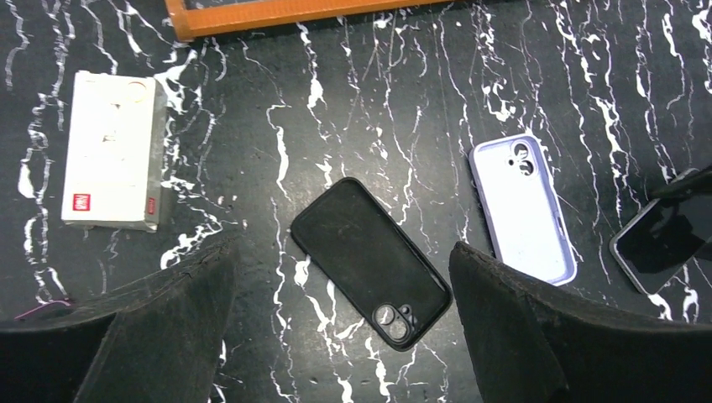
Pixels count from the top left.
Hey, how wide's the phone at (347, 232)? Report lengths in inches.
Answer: 3.0
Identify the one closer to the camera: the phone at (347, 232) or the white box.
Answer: white box
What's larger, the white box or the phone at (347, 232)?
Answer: phone
